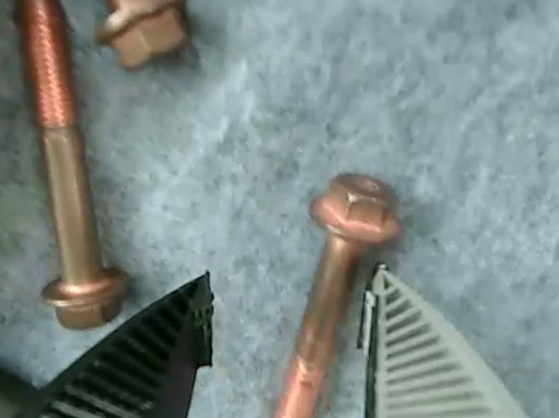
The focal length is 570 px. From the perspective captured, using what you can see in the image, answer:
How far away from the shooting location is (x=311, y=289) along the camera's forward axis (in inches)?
5.62

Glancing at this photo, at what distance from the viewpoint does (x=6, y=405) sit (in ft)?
0.469

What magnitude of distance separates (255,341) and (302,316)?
0.047 ft

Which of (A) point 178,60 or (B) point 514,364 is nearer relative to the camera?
(A) point 178,60

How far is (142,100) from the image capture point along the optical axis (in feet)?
0.423

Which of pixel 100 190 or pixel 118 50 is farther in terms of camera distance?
pixel 100 190

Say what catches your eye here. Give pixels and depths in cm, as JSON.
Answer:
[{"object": "copper bolt", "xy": [332, 297], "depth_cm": 13.8}]

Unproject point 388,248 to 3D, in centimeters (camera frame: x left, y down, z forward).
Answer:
(-2.6, 1.0, 13.9)

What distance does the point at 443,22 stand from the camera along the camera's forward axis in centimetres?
12.2

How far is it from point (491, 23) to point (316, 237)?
0.194 ft

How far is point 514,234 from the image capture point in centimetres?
13.6

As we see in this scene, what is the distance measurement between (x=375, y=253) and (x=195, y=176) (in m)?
0.047

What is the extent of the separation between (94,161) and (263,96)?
4.3 cm

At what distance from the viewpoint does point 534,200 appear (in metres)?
0.134

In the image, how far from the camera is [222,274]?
0.143m

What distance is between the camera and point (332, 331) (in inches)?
5.60

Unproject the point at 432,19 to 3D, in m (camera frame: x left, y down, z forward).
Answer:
(-0.032, -0.039, 0.122)
